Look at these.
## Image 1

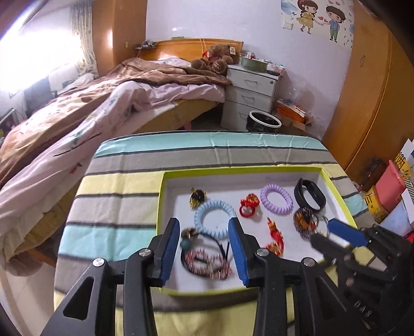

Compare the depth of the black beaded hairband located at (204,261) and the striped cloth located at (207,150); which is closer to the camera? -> the black beaded hairband
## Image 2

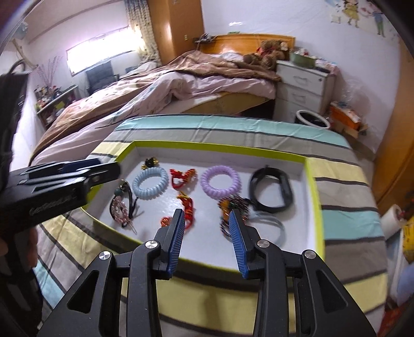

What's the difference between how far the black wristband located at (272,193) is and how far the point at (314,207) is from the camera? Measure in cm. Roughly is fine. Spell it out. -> five centimetres
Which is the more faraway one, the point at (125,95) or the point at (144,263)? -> the point at (125,95)
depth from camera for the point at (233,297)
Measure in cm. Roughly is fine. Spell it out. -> eleven centimetres
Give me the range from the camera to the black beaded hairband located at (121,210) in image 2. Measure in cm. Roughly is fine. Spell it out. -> nineteen centimetres
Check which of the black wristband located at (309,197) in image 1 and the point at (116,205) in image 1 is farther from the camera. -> the black wristband located at (309,197) in image 1
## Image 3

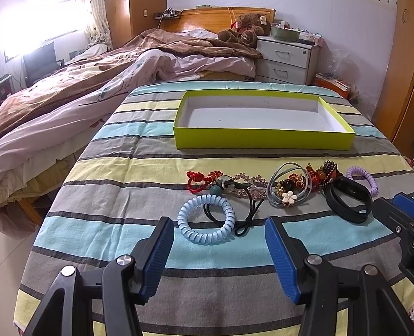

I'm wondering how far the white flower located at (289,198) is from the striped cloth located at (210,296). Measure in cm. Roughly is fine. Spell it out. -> twelve centimetres
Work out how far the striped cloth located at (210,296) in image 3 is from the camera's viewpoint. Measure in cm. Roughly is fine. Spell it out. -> fourteen centimetres
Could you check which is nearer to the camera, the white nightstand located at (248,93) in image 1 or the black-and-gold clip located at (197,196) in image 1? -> the black-and-gold clip
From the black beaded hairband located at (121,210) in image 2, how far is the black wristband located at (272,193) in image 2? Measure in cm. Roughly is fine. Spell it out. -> twenty centimetres
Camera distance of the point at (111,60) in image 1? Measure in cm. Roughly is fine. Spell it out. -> one hundred forty centimetres
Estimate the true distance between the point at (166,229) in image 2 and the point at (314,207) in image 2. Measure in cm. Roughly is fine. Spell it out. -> fifteen centimetres
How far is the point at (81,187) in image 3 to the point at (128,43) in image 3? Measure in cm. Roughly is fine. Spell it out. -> two hundred thirty centimetres
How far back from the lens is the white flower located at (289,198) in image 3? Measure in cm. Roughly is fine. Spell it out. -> nineteen centimetres
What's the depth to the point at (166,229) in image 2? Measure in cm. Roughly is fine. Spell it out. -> nine centimetres
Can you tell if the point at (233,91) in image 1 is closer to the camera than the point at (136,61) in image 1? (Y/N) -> Y
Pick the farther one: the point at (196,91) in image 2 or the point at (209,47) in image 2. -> the point at (209,47) in image 2
